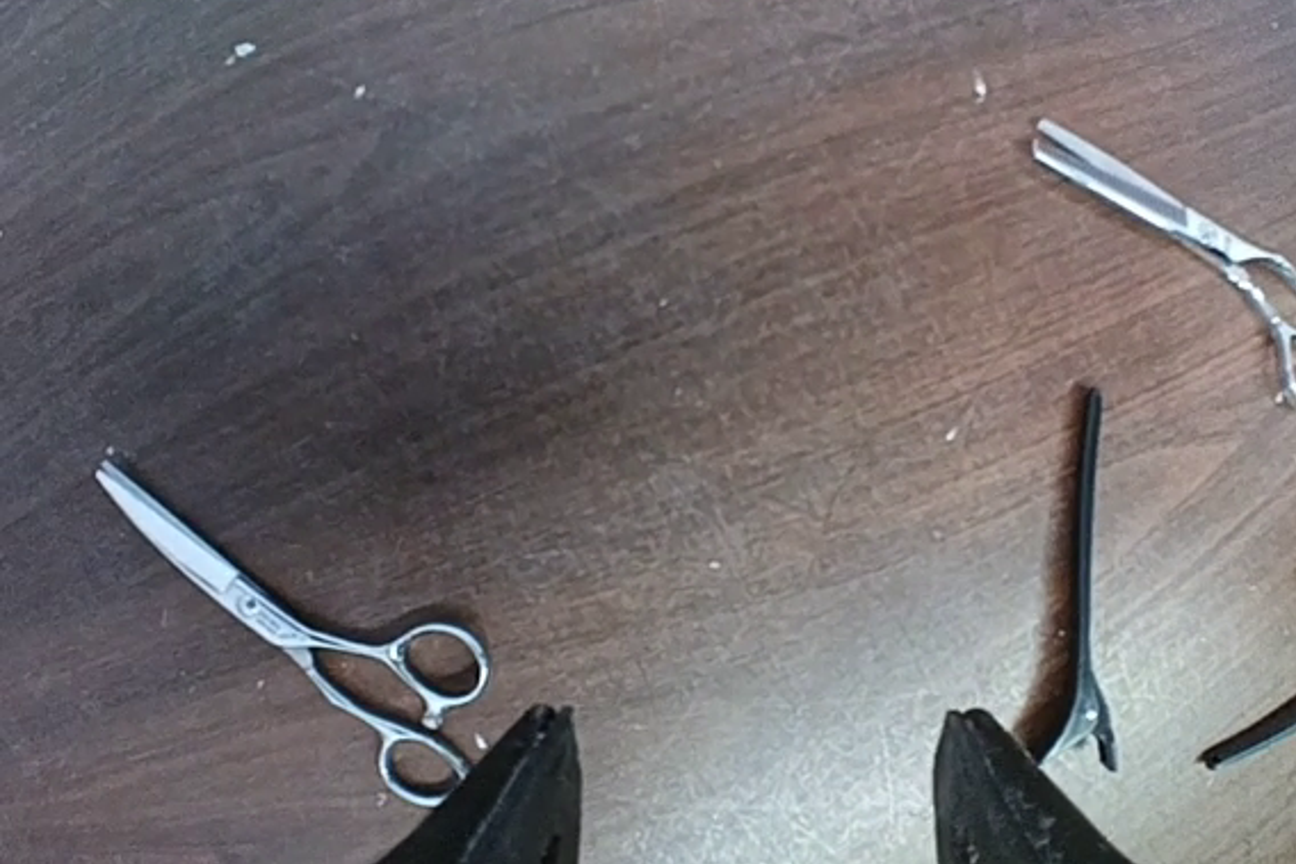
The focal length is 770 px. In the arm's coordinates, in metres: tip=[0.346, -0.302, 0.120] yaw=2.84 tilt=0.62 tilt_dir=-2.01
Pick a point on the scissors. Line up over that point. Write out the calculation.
Scissors: at (185, 548)
Spot straight below the gripper: (718, 624)
Gap right in the image: about -0.164 m
Gap up in the image: about 0.011 m
Image right, in the arm's axes = (cos(yaw), sin(yaw)) = (cos(2.84), sin(2.84)) = (-0.955, 0.297)
Image up, in the arm's axes = (-sin(yaw), cos(yaw)) = (-0.297, -0.955)
Move = gap right * image right + gap up * image up = -0.164 * (-0.955, 0.297) + 0.011 * (-0.297, -0.955) = (0.153, -0.059) m
New position = tip + move = (0.346, -0.302) + (0.153, -0.059) = (0.499, -0.361) m
Length of the move = sqrt(0.153^2 + (-0.059)^2) = 0.164 m
Lined up to begin with (within 0.02 m)? 0.164 >= 0.02, so no
